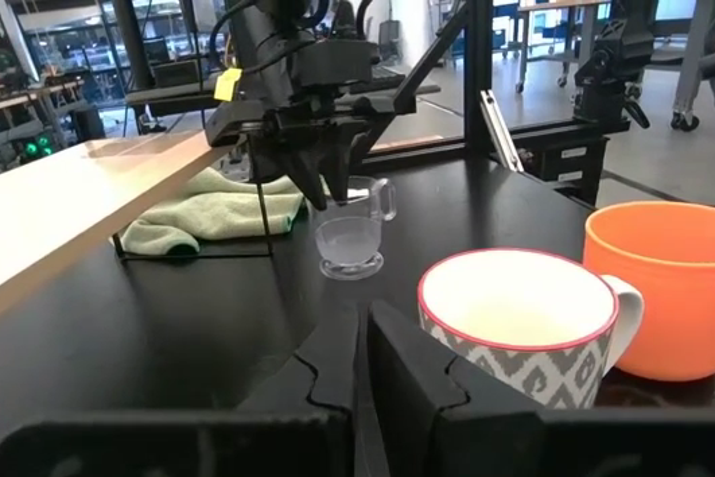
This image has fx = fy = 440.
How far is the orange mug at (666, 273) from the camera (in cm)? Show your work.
Real size ≈ 11.5 cm
Edges: (666, 202), (666, 380)
Size in the image = 380 - 202 = 178 px
Depth = focal length * real size / size in the image = 440 * 11.5 / 178 = 28.4 cm
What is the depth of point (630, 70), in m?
0.730
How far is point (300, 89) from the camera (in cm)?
36.9
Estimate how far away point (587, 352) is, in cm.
16.9
